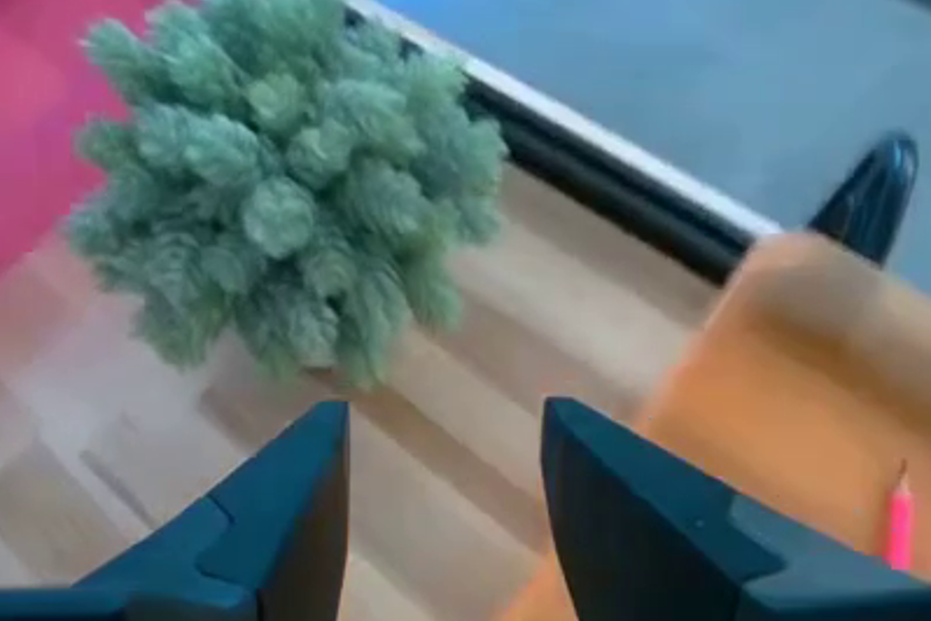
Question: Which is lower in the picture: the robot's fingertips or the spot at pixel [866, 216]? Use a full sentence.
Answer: In the picture, the robot's fingertips appear lower than the spot at pixel [866, 216].

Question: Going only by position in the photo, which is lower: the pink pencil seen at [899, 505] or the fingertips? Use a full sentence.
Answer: In the photo, the pink pencil seen at [899, 505] appears lower than the fingertips.

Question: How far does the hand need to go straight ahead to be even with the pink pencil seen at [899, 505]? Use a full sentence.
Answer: The fingertips would draw level with the pink pencil seen at [899, 505] after a forward move of 144 millimetres.

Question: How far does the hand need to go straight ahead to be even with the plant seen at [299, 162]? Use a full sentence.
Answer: The fingertips would draw level with the plant seen at [299, 162] after a forward move of 128 millimetres.

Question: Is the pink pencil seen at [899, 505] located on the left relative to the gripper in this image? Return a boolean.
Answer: False

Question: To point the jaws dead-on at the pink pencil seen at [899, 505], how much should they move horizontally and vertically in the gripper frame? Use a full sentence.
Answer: The in-plane displacement from the gripper axis to the pink pencil seen at [899, 505] amounts to 185 millimetres right and 117 millimetres down.

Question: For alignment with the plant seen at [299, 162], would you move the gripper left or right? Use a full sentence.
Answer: The plant seen at [299, 162] is positioned to the gripper's left.

